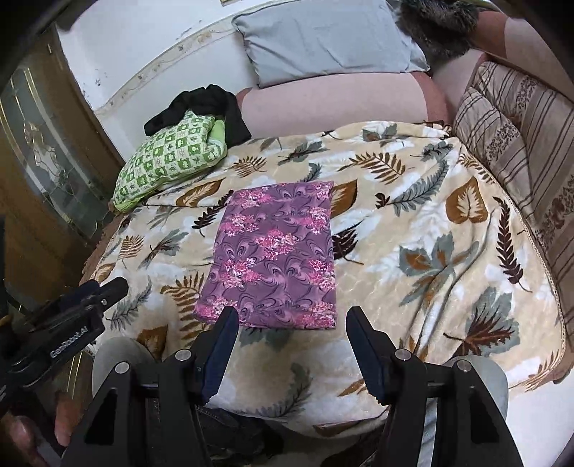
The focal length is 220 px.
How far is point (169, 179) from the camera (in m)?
0.670
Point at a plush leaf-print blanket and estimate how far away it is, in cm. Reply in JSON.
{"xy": [437, 257], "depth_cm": 30.7}
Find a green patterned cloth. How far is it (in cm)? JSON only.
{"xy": [190, 146], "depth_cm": 61.0}
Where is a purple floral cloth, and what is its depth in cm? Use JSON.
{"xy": [272, 269], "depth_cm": 34.2}
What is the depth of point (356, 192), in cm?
45.3
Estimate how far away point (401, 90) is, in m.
0.507
